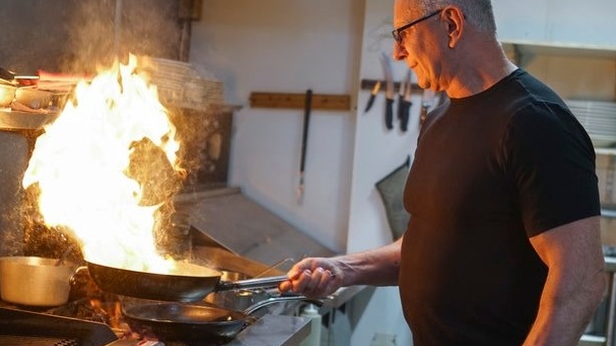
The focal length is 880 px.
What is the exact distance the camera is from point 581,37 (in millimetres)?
4215

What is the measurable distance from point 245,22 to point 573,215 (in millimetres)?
3105

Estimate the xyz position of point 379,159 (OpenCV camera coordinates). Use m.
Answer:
(0.35, -0.07, 4.24)

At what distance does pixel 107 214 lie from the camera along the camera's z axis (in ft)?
8.11

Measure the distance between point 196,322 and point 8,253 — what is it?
26.3 inches

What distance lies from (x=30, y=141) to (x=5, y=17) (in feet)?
1.99

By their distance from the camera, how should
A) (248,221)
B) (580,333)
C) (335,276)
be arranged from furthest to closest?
(248,221), (335,276), (580,333)

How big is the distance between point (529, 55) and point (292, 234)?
1445 mm

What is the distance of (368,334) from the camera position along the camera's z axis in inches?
168

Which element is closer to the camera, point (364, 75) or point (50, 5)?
point (50, 5)

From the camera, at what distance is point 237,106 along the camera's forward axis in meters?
4.44

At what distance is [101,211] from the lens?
97.1 inches

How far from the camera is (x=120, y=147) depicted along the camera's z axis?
2646 mm

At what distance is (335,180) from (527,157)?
9.04 feet

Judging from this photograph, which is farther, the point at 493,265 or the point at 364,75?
the point at 364,75

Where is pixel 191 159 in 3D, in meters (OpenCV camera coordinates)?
(-0.55, -0.06, 4.11)

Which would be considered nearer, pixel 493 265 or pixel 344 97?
pixel 493 265

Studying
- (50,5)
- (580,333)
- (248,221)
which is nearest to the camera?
(580,333)

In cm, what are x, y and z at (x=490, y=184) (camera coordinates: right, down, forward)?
(37, 2, 179)

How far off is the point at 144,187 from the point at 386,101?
1439 mm

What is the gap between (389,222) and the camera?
4.21 metres

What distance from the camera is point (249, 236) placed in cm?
382

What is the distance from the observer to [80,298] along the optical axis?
7.88 feet
